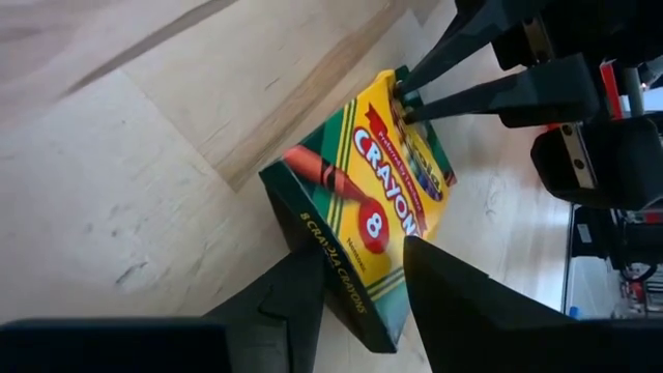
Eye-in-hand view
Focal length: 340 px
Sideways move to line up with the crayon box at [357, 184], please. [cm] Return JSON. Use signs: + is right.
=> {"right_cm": -0.2}
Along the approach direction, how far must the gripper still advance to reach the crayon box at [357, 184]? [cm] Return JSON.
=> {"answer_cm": 1.0}
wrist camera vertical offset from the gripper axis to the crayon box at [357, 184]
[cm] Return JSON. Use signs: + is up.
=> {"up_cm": 1.8}
